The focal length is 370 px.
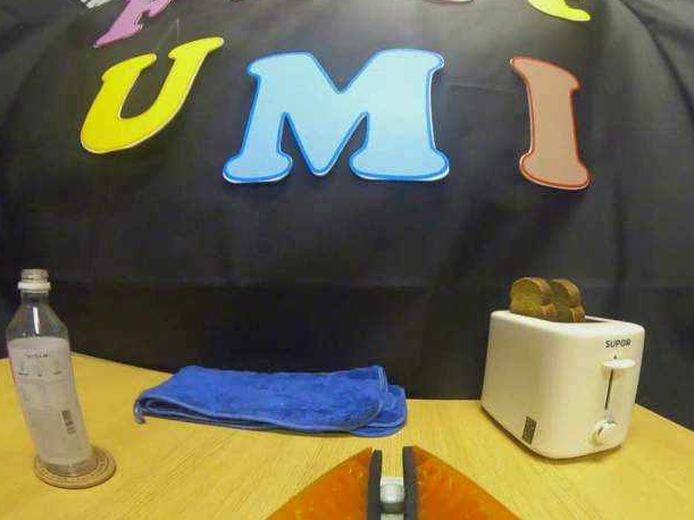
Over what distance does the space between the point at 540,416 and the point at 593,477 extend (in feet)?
0.319

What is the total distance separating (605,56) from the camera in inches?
21.39

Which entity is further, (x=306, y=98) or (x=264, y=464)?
(x=306, y=98)

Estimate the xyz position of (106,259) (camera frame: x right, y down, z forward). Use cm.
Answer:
(-44.9, -1.4, 56.8)

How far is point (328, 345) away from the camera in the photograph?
53.5 cm

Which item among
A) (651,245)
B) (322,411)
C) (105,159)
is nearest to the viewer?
(322,411)

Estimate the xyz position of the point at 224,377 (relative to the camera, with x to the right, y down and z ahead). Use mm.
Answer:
(-190, 196, 502)

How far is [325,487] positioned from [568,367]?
0.280 meters

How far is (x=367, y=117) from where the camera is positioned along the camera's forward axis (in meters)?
0.543

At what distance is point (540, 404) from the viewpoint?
29.9cm

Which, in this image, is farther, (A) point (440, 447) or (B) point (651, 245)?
(B) point (651, 245)

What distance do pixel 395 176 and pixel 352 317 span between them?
24.7cm

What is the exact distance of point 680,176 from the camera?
17.75 inches

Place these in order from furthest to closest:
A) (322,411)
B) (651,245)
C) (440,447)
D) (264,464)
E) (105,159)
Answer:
(105,159), (651,245), (322,411), (440,447), (264,464)

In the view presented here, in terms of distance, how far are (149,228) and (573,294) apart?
637 millimetres

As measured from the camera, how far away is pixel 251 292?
1.777ft

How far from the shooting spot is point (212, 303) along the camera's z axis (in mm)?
549

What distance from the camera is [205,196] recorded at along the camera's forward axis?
548 mm

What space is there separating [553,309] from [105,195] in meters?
0.744

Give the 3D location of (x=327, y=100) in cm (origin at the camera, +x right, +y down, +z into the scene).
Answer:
(-3.8, -30.1, 55.1)

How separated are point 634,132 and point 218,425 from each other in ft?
2.981

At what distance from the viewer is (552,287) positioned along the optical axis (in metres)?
0.376

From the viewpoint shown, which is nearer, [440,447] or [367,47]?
[440,447]
